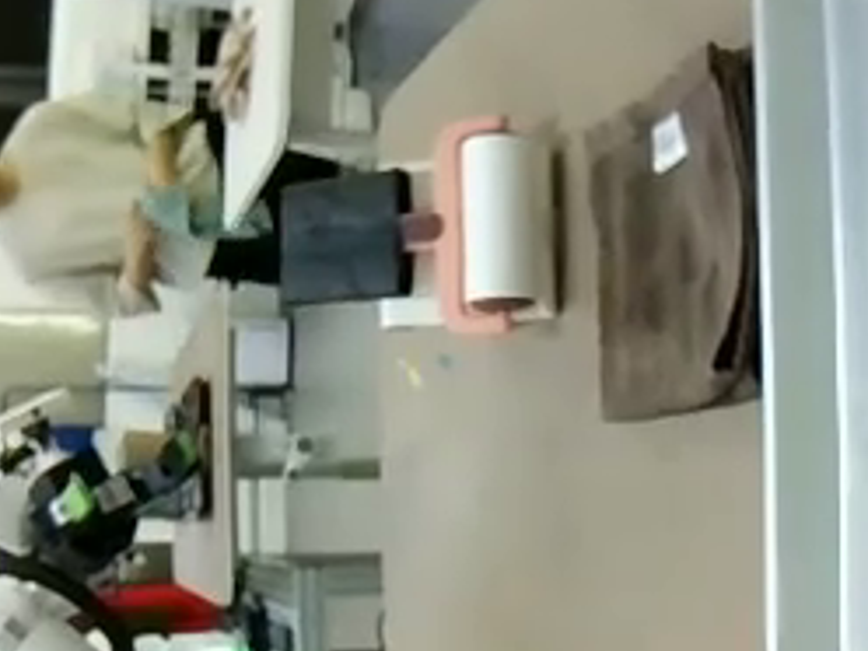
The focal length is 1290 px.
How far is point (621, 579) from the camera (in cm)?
70.4
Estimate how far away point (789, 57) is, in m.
0.51
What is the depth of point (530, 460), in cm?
83.0
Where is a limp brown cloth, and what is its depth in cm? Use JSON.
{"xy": [670, 162], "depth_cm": 61.9}
